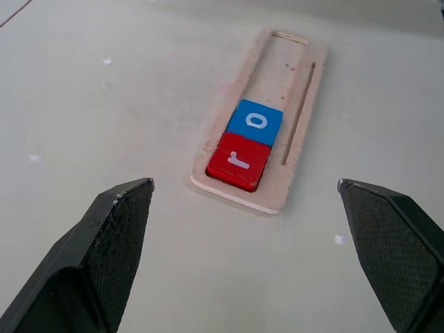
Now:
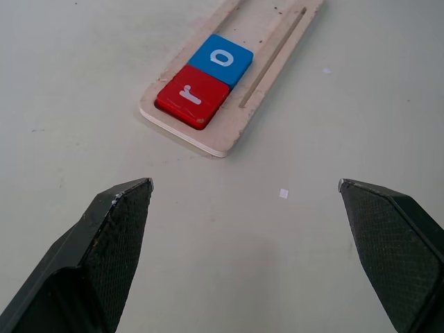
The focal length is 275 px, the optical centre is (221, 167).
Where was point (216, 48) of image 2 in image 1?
[249, 113]
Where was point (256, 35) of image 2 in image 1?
[277, 92]
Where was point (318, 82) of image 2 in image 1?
[342, 129]
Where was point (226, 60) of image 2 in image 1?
[261, 122]
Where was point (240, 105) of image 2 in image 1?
[282, 163]
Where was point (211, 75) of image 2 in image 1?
[251, 138]
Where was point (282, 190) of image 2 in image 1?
[337, 236]
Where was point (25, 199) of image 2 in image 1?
hidden
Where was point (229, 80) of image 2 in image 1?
[269, 141]
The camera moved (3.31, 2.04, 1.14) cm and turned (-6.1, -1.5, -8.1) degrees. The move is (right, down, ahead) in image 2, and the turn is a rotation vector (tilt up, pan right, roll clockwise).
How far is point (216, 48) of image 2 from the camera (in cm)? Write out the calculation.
In image 1: (249, 113)
Lens distortion: small
With the camera's turn undone = (249, 113) rotated by (6.1, 1.5, 8.1) degrees = (267, 87)
Shift in x = 267 − 216 = 51 px
Pixels from centre = 267 − 221 = 46 px
Depth = (focal length × move right − pixels from centre × move ahead) ÷ shift = (275 × 3.31 − 46 × 1.14) ÷ 51 = (910.25 − 52.44) ÷ 51 = 857.81 ÷ 51 = 16.8 cm
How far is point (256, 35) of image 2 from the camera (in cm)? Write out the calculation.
In image 1: (277, 92)
Lens distortion: small
With the camera's turn undone = (277, 92) rotated by (6.1, 1.5, 8.1) degrees = (299, 69)
Shift in x = 299 − 256 = 43 px
Pixels from centre = 299 − 221 = 78 px
Depth = (focal length × move right − pixels from centre × move ahead) ÷ shift = (275 × 3.31 − 78 × 1.14) ÷ 43 = (910.25 − 88.92) ÷ 43 = 821.33 ÷ 43 = 19.1 cm
